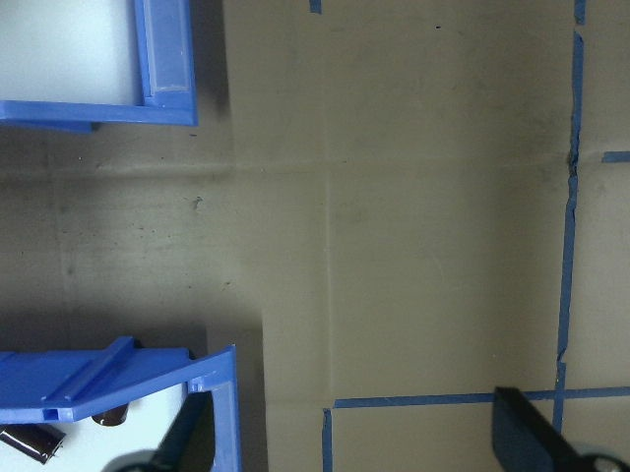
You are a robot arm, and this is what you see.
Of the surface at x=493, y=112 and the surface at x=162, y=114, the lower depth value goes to the surface at x=162, y=114.
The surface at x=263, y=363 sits 0.45 meters from the camera.
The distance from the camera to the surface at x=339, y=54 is 0.41 meters.
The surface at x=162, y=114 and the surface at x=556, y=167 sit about 0.35 meters from each other.
